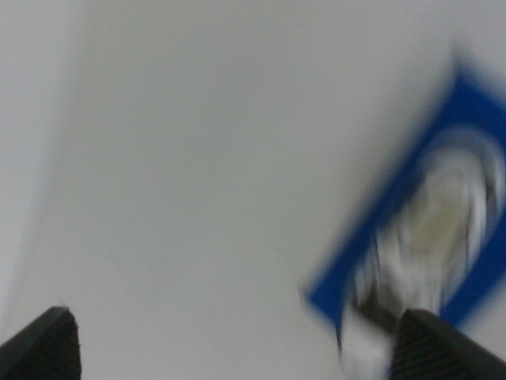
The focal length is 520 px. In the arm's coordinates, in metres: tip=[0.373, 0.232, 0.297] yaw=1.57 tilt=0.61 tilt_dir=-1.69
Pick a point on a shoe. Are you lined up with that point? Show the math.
Shoe: at (431, 232)
Going straight down, the gripper lands at: (442, 179)
Offset right in the picture ≈ 0.000 m
Offset up in the picture ≈ -0.027 m
Picture right, in the arm's axes = (cos(yaw), sin(yaw)) = (cos(1.57), sin(1.57)) = (0.001, 1.000)
Picture up, in the arm's axes = (-sin(yaw), cos(yaw)) = (-1.000, 0.001)
Move = offset right × picture right + offset up × picture up = 0.000 × (0.001, 1.000) + (-0.027) × (-1.000, 0.001) = (0.027, 0.000) m
New position = tip + move = (0.373, 0.232) + (0.027, 0.000) = (0.400, 0.232) m
Length of the move = √(0.027² + 0.000²) = 0.027 m
Lined up (within 0.02 m)? 0.027 ≥ 0.02, so no
